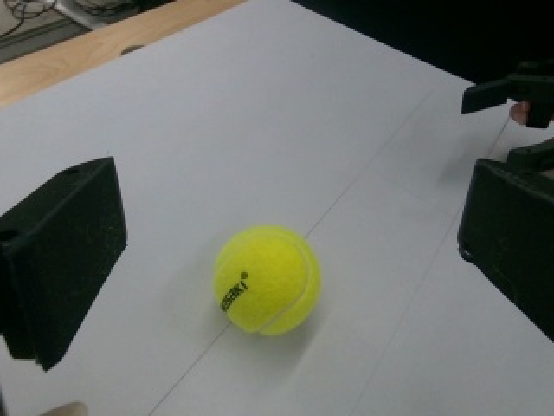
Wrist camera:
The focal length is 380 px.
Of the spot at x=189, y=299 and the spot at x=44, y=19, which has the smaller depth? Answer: spot at x=189, y=299
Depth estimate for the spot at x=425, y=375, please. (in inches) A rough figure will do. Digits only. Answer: 10
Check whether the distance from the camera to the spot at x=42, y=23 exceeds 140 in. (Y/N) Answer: N
